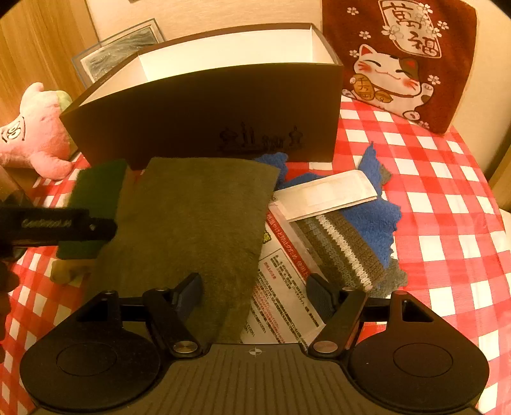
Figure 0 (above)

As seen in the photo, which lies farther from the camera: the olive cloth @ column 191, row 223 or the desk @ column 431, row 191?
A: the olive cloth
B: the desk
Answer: B: the desk
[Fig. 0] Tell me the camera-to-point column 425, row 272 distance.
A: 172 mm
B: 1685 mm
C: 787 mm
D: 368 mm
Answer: A: 172 mm
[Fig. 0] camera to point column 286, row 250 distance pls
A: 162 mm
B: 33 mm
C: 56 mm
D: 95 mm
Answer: A: 162 mm
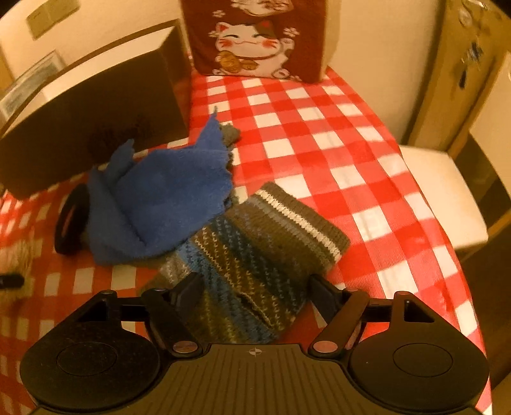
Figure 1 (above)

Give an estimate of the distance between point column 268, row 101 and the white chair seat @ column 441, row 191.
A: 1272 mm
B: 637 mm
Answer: B: 637 mm
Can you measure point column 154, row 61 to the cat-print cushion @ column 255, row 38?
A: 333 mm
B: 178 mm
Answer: B: 178 mm
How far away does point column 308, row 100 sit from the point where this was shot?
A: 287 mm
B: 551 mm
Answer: A: 287 mm
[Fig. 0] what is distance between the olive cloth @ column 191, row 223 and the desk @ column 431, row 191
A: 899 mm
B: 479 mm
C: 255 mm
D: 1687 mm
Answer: C: 255 mm
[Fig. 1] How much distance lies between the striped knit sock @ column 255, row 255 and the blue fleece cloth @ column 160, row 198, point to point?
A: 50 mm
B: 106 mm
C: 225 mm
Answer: B: 106 mm
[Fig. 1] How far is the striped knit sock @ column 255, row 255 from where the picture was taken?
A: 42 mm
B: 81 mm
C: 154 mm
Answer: C: 154 mm
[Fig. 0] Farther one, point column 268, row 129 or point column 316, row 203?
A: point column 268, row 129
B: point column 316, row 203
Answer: A: point column 268, row 129
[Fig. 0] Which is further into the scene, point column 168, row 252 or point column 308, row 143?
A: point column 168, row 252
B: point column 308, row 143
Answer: B: point column 308, row 143
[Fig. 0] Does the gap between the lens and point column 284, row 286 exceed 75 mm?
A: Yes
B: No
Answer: A: Yes
